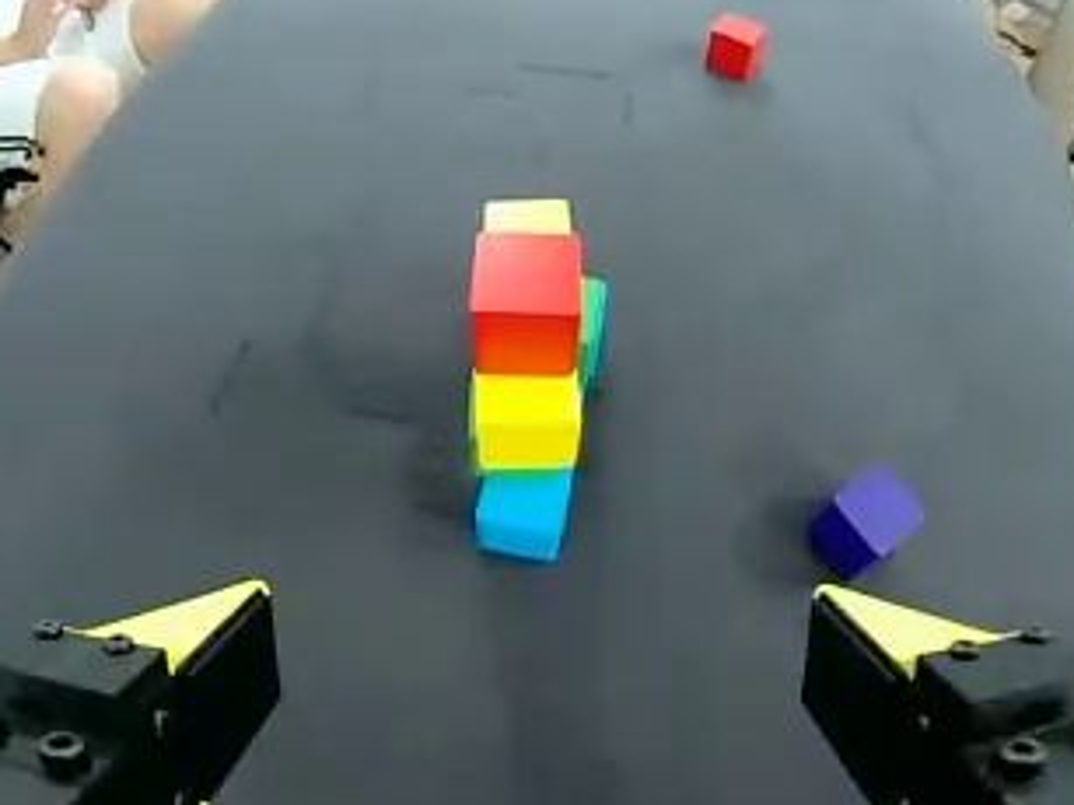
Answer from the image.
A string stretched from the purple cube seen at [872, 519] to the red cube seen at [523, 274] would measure 0.166 meters.
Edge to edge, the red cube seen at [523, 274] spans 0.030 meters.
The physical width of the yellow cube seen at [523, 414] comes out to 0.031 meters.
